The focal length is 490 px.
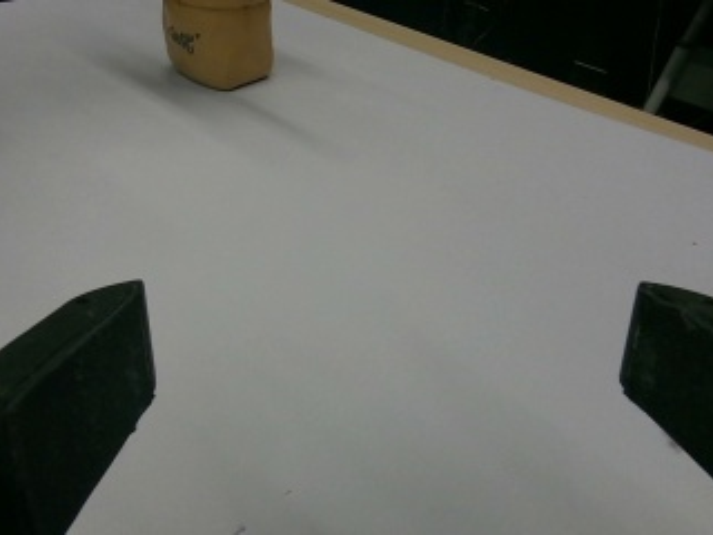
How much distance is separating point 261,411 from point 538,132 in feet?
0.928

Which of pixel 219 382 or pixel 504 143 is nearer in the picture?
pixel 219 382

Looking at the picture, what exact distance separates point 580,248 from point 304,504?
0.189 meters

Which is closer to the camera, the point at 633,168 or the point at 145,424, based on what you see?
the point at 145,424

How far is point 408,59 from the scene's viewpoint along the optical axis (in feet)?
1.435

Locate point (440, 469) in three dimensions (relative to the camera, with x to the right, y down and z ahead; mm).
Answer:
(28, 68, 163)

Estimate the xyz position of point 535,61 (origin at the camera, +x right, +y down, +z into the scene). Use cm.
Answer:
(63.3, -72.9, 171.8)

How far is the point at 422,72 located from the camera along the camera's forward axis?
416mm

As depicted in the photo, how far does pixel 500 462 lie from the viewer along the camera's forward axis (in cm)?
16.6

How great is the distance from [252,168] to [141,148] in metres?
0.072

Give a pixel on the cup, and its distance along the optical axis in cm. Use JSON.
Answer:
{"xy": [217, 39], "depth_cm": 33.0}

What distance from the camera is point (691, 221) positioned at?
0.281 meters

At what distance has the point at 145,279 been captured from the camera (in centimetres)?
21.5

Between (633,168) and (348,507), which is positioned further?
(633,168)

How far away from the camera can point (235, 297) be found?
21.1 cm

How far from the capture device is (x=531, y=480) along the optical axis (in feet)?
0.533

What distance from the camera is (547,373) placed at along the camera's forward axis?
19.5 centimetres

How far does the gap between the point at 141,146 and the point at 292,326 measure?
6.83 inches
